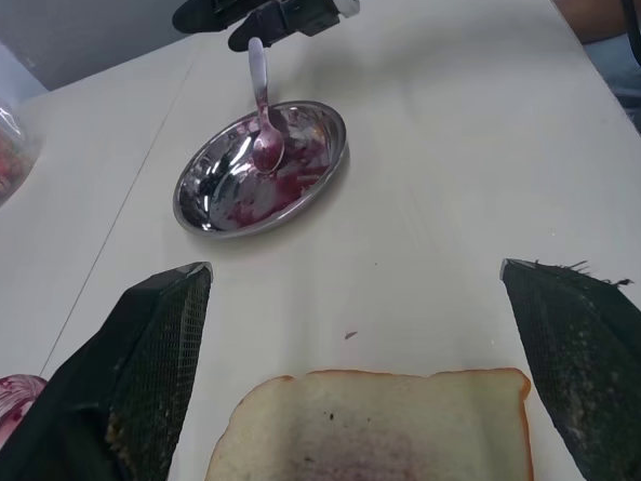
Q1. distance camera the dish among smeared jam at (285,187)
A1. roughly 31.8 cm

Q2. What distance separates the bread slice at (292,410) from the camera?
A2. roughly 20.1 cm

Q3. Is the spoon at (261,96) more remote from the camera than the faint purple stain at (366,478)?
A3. yes

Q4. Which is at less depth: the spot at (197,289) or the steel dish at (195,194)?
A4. the spot at (197,289)

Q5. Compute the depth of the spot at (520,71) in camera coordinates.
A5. roughly 30.8 cm

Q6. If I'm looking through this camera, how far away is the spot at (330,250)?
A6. roughly 27.2 cm

